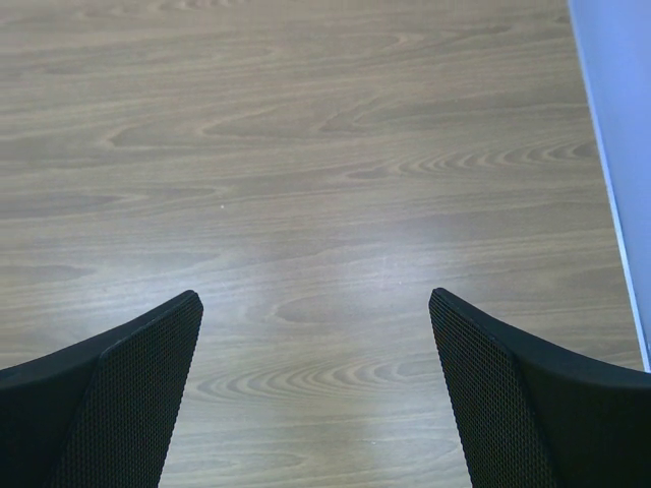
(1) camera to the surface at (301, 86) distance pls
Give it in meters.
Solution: About 0.460 meters from the camera.
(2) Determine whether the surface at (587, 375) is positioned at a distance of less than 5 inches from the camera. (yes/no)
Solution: yes
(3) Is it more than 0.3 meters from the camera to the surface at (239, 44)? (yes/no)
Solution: yes
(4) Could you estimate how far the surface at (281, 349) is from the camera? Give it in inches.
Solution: Maybe 15.9 inches.
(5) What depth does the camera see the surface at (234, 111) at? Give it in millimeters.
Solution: 455 millimeters or so.
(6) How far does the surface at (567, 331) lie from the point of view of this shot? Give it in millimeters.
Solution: The surface at (567, 331) sits about 407 millimeters away.
